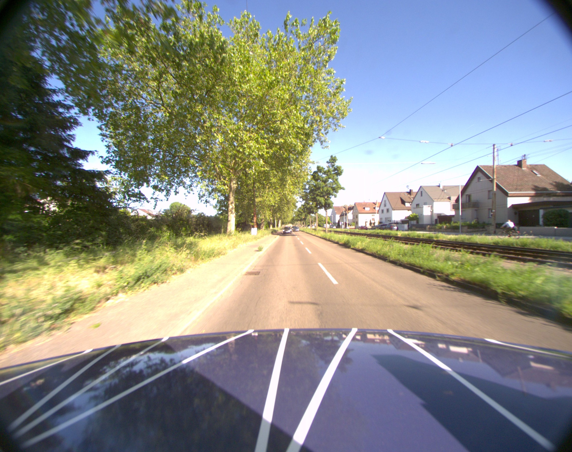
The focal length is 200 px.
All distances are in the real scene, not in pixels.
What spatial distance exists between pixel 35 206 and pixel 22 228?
3129 mm

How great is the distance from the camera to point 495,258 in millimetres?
10262

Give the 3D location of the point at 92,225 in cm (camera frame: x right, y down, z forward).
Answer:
(-972, -16, 1001)

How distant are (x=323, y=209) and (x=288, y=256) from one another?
69.4ft

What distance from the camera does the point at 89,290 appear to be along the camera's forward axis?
383 cm

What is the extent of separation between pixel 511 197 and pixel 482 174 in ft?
18.2

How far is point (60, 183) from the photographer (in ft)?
31.4

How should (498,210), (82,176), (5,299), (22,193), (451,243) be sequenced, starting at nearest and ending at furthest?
(5,299), (22,193), (82,176), (451,243), (498,210)

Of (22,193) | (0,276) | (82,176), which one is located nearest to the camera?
(0,276)

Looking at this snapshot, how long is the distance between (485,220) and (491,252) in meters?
26.8

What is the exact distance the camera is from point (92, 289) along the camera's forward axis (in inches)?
165

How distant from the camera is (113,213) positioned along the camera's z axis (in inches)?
443

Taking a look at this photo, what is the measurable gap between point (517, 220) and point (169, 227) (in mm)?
43410

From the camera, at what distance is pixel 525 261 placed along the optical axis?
9016mm

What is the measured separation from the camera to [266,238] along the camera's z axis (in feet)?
86.3

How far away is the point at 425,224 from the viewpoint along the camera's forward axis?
4265 cm

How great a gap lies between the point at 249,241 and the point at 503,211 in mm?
35876

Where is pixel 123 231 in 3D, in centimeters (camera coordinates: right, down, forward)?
(-968, 17, 1186)

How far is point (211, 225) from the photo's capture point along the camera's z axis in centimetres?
2506

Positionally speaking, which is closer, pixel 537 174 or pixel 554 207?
pixel 554 207

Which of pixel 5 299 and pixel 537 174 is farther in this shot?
pixel 537 174

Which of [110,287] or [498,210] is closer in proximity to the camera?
[110,287]

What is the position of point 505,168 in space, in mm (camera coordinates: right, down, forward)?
(34742, -9494, 31930)
